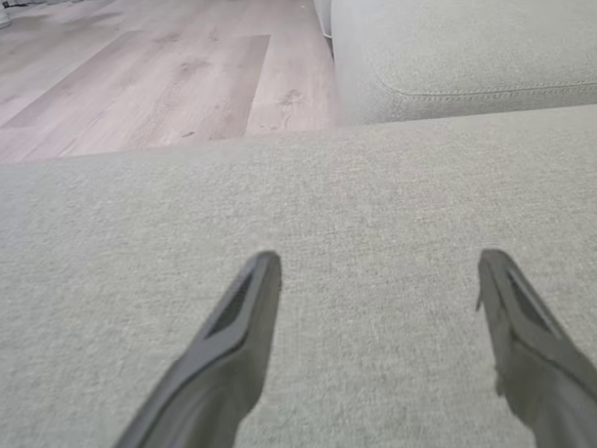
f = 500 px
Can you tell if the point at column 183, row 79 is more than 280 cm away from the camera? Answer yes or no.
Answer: No
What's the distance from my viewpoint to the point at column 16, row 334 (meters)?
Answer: 0.219 m
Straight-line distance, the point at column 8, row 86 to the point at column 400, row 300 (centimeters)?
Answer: 210.4 cm
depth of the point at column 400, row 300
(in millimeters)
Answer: 194 mm
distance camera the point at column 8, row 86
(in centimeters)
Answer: 193.6 cm
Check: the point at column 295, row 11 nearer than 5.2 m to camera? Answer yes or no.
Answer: Yes
